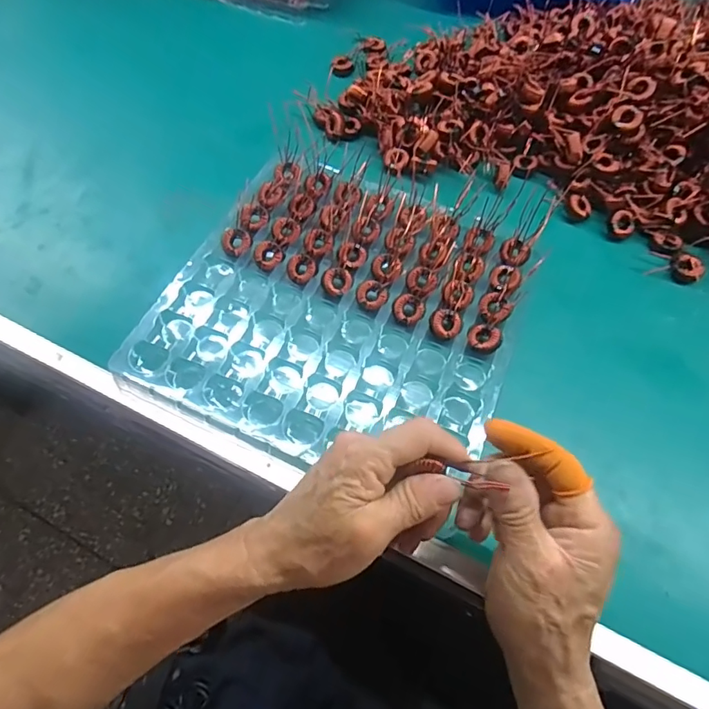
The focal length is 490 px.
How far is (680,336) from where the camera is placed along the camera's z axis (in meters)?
0.448

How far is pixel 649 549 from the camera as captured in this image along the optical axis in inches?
13.99

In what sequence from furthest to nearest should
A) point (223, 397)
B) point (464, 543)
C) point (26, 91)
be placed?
point (26, 91)
point (223, 397)
point (464, 543)

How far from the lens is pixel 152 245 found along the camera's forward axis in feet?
1.513

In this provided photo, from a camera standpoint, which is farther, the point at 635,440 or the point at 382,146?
the point at 382,146

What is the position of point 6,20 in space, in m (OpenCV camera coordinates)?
(-0.483, -0.462, 0.647)

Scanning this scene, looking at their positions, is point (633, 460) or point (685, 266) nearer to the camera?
point (633, 460)

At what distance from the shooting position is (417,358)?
0.413 meters

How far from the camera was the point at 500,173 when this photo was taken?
0.504 metres

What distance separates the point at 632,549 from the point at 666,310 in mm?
225

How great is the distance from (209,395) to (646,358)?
0.373 metres

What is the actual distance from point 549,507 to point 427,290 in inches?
8.25

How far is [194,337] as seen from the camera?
40.2 cm

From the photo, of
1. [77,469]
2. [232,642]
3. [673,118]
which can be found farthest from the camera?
[77,469]

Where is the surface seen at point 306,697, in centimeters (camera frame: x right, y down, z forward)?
(-3.7, 26.3, 38.1)

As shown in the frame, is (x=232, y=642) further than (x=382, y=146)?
No

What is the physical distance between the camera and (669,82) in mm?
479

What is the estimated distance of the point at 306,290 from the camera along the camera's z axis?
426mm

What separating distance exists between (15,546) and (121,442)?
0.274 metres

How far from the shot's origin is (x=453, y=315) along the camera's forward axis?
423mm

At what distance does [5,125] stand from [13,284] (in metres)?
0.239

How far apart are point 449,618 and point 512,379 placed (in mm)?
213

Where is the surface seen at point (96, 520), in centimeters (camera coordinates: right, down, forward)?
(-55.0, 35.2, 102.4)
